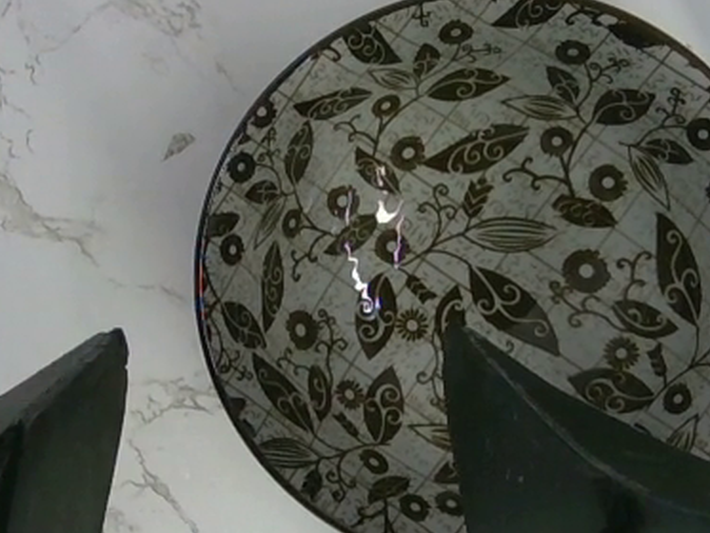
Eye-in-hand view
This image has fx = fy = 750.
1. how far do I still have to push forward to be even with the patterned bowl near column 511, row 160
about 0.056 metres
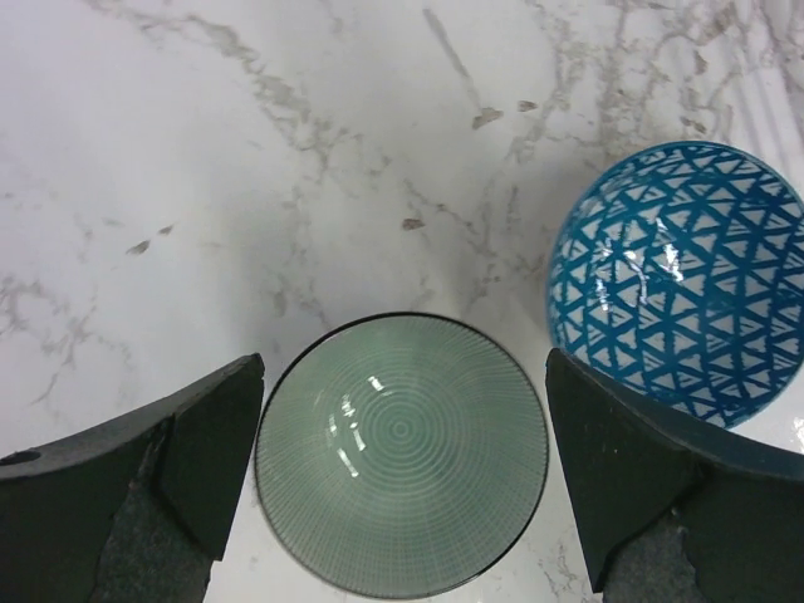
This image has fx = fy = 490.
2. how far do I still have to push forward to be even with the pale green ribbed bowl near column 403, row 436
about 0.018 metres
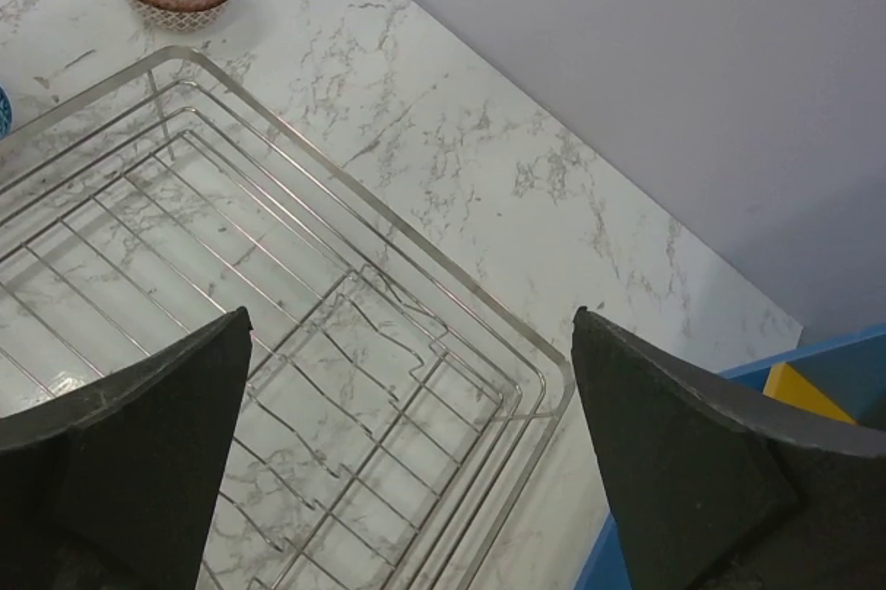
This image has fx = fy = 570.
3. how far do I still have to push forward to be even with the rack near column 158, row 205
about 0.266 metres
